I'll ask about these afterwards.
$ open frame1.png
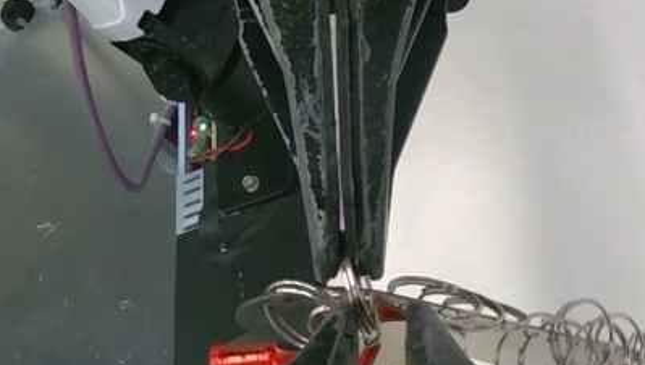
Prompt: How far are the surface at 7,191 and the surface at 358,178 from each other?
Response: approx. 69.1 cm

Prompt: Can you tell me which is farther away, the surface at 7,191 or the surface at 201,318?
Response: the surface at 7,191

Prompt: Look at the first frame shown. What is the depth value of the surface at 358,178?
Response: approx. 14.0 cm

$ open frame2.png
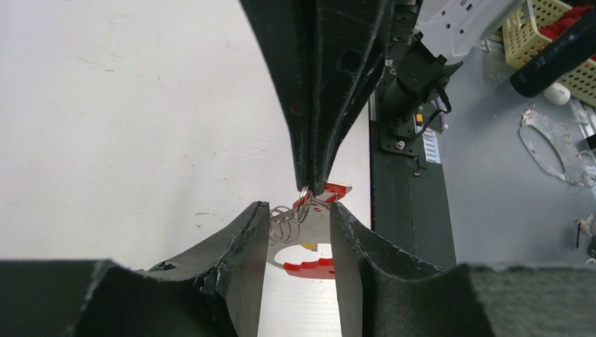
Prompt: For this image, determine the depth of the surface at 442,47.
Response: approx. 42.6 cm

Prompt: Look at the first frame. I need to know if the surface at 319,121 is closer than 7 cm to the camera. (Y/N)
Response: N

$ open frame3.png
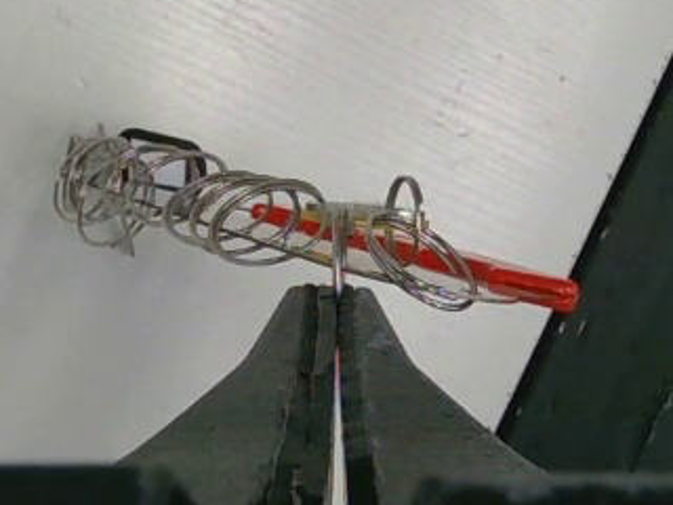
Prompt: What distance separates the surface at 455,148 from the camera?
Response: approx. 37.3 cm

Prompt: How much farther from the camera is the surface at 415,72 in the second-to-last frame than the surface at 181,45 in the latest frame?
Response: 12.3 cm

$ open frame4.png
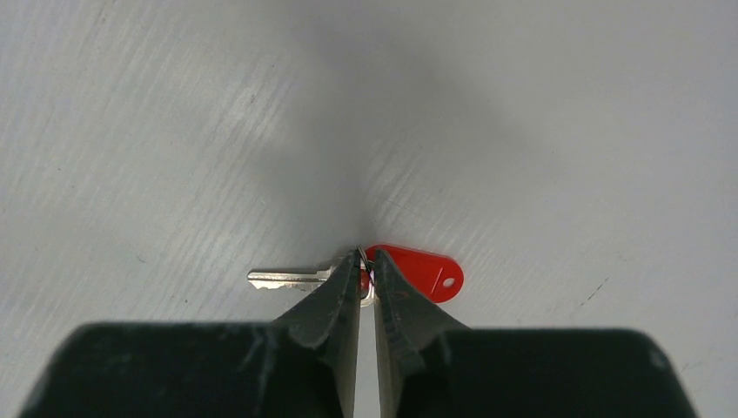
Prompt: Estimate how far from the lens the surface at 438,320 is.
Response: approx. 8.0 cm

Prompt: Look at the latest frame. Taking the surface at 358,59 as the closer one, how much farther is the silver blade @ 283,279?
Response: approx. 2.3 cm

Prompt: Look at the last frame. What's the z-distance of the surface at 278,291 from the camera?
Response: approx. 15.9 cm

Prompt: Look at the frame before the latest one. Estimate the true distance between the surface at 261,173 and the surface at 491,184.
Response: approx. 9.6 cm

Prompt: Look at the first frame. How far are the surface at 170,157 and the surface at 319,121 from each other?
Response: approx. 52.7 cm

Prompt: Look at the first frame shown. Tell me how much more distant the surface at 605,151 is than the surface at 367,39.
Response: approx. 31.1 cm

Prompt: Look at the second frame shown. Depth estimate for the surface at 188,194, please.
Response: approx. 40.1 cm

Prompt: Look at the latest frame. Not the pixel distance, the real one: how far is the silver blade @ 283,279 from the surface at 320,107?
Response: approx. 7.1 cm

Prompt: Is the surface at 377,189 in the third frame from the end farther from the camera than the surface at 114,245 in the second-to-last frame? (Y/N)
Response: Y

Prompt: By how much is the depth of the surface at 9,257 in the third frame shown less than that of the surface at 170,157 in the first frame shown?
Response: 30.7 cm

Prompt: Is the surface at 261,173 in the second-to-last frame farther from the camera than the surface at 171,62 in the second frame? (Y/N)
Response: N

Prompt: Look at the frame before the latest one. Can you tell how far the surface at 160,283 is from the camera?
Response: approx. 35.5 cm

